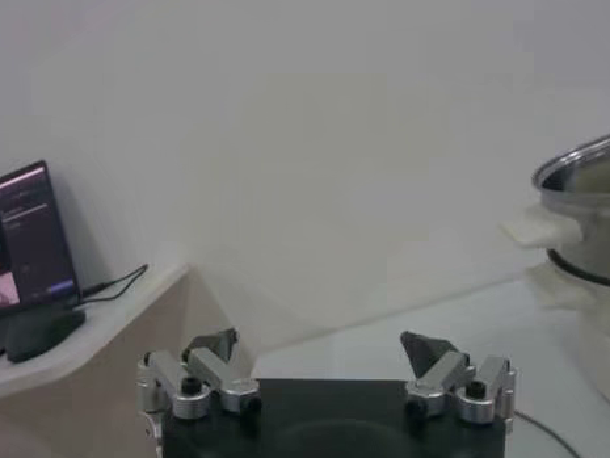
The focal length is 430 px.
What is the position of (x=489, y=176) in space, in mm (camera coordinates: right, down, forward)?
(290, -82, 676)

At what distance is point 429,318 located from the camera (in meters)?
0.682

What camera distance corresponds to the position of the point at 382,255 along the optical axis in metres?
0.726

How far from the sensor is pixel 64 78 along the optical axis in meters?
0.722

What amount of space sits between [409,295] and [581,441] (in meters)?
0.369

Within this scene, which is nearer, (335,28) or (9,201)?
(335,28)

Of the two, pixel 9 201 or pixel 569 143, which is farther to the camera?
pixel 9 201

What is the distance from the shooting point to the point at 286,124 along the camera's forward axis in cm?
69.5

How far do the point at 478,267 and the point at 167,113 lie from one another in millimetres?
574

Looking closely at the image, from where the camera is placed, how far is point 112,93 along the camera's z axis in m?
0.719

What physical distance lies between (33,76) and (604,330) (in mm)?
875

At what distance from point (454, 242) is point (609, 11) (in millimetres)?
389

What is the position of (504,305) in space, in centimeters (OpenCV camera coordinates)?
(29.8, 11.4, 64.2)

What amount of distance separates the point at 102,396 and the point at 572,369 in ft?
2.697

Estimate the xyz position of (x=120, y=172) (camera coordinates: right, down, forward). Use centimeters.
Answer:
(-32.2, -9.8, 75.0)

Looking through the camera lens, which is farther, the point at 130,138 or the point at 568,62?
the point at 130,138

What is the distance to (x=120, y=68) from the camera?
70.7 cm

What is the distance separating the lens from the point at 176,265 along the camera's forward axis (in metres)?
0.759

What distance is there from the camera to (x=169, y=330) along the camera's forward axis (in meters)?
0.810

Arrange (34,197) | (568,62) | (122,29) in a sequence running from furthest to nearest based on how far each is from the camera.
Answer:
(34,197) > (122,29) > (568,62)

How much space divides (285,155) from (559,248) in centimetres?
43.7

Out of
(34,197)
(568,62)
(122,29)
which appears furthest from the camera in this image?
(34,197)

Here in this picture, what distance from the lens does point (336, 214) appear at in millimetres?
720
